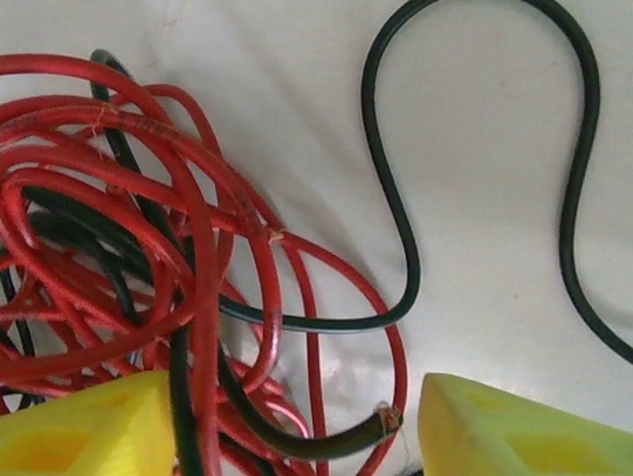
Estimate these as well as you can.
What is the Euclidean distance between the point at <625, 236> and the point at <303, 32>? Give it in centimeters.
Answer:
Best guess: 8.8 cm.
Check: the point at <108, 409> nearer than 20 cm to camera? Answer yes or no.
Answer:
Yes.
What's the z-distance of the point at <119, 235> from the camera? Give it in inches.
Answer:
It's roughly 4.6 in from the lens.
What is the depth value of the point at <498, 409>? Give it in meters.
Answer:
It's about 0.080 m away.
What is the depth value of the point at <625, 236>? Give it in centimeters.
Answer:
Roughly 12.5 cm from the viewpoint.
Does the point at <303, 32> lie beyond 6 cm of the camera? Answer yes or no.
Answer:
Yes.
